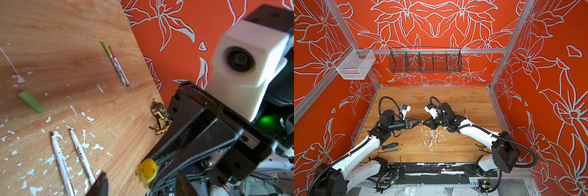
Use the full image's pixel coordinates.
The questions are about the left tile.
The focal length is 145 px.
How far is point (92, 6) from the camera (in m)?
0.494
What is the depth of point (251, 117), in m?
0.137
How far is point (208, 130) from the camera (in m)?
0.128
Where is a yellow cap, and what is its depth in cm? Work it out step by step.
Position in the image: (146, 170)
Edges: (141, 182), (152, 159)
Span in pixels = sqrt((152 - 141)^2 + (182 - 159)^2) = 25 px
Physical span: about 2.0 cm
Depth = focal length * physical span / span in pixels = 145 * 2.0 / 25 = 11.6 cm
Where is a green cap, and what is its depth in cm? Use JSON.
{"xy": [31, 102], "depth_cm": 23.6}
